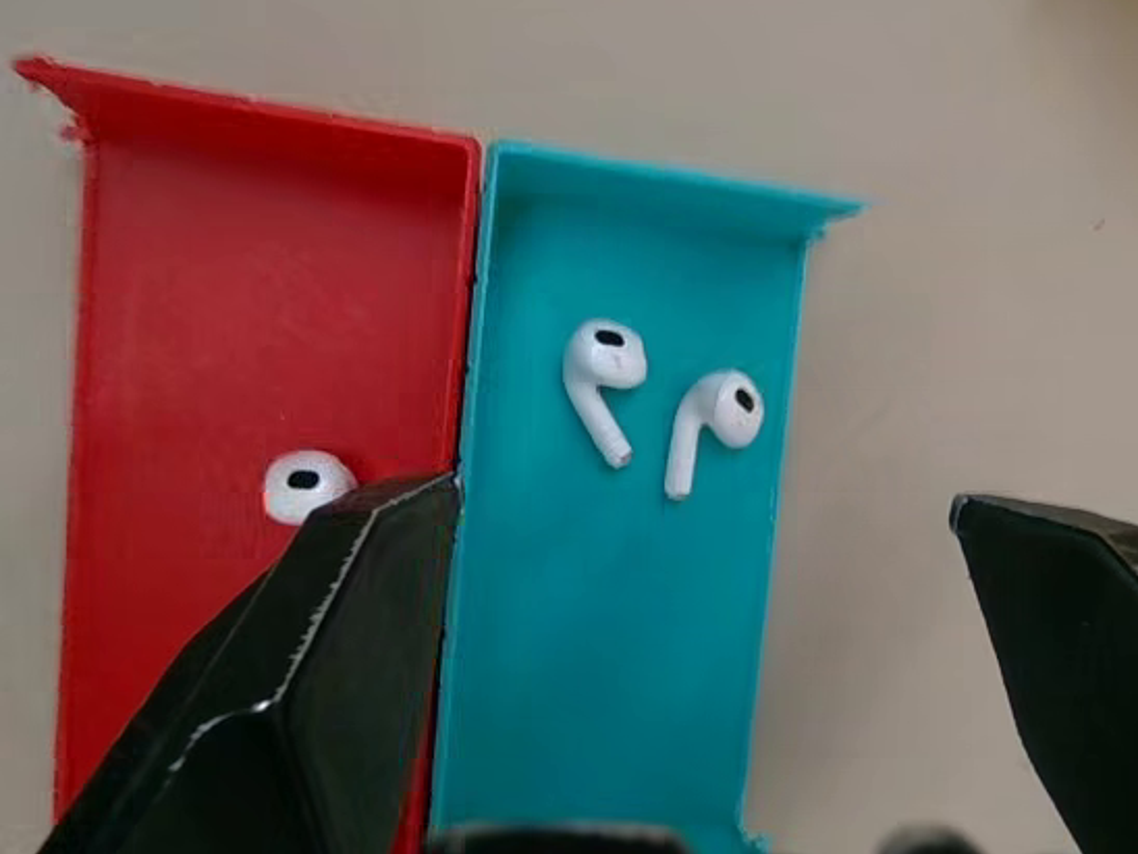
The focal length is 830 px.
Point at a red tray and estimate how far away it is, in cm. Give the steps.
Pixel: (231, 316)
Endpoints: (71, 437), (457, 418)
Span in the image = √((457 − 71)² + (437 − 418)²) = 386 px
Physical span ≈ 7.3 cm
Distance = focal length × physical span / span in the image = 830 × 7.3 / 386 = 15.7 cm
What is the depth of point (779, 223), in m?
0.17
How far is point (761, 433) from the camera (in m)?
0.18
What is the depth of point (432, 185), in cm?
15.9
